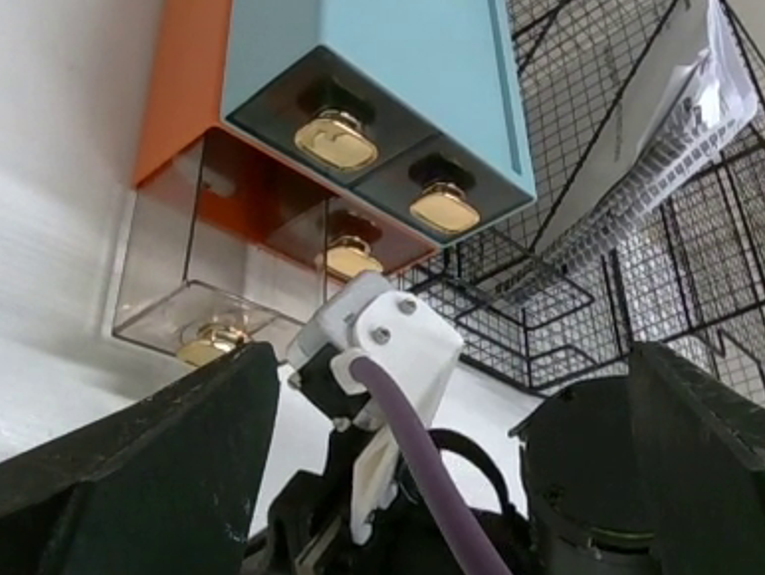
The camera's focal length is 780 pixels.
- estimated depth of the brass knob at (333, 137): 36.1 cm
- the brass knob at (333, 137) L/R of the gripper: left
- end effector to the teal box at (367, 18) axial: 24.1 cm
- sideways offset of the teal box from fingertips: left 4.5 cm
